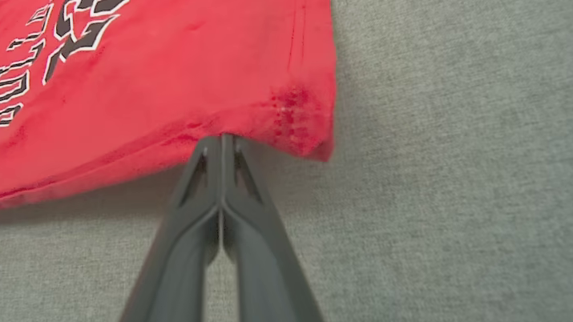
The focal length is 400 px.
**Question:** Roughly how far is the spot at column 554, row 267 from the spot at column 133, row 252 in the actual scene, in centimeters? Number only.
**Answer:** 16.0

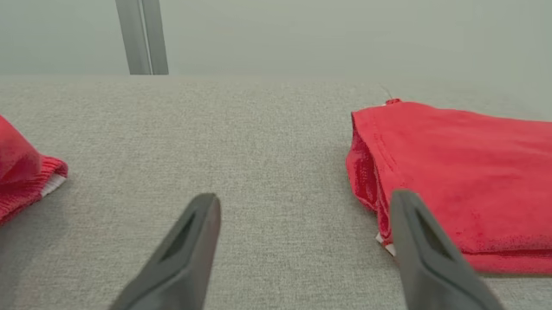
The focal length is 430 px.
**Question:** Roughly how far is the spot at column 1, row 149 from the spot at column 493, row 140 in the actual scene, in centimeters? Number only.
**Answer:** 30.8

